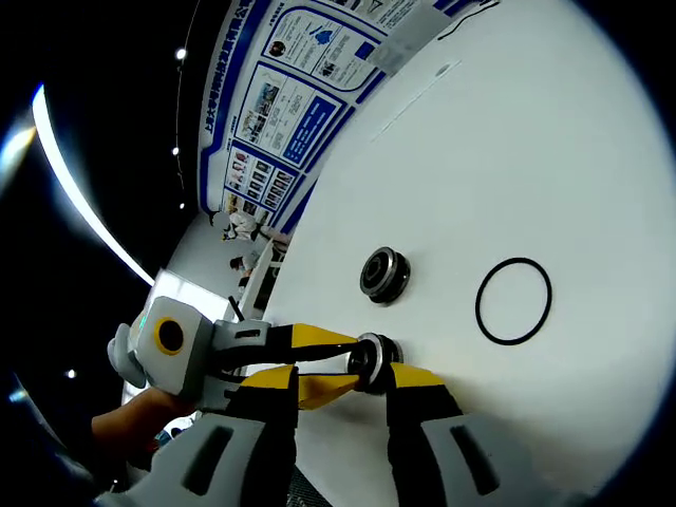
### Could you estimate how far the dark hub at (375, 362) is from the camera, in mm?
127 mm

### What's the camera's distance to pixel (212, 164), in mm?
2833 mm

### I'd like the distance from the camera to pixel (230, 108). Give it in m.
1.972 m

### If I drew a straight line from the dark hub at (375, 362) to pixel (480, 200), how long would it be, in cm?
12.8 cm

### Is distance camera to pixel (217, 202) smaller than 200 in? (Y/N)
Y

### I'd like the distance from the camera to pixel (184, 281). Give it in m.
3.485 m

